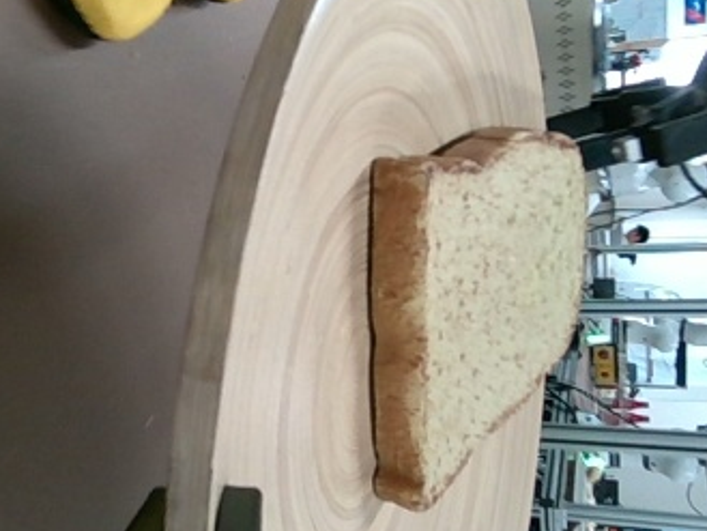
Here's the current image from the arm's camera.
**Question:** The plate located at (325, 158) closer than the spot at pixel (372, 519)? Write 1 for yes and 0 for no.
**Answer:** 1

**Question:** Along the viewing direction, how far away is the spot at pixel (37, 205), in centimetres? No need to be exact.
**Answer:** Roughly 30 centimetres.

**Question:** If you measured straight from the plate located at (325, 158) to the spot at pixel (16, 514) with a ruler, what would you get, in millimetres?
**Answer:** I get 172 millimetres.

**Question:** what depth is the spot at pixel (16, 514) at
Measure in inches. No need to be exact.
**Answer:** Estimated at 11 inches.

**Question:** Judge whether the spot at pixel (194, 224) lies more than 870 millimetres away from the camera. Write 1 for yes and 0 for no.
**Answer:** 0

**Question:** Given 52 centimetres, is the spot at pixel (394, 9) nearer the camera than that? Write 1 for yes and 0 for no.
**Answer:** 1

